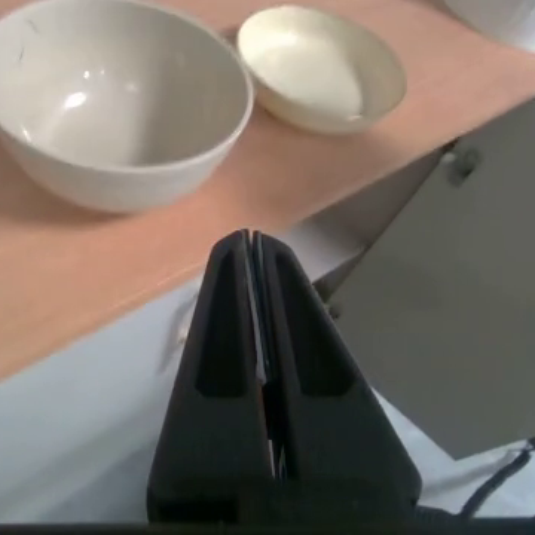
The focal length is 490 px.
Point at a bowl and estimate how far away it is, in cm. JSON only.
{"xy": [327, 72], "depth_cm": 42.0}
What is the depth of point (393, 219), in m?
0.763
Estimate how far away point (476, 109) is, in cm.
47.0
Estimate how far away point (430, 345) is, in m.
0.846
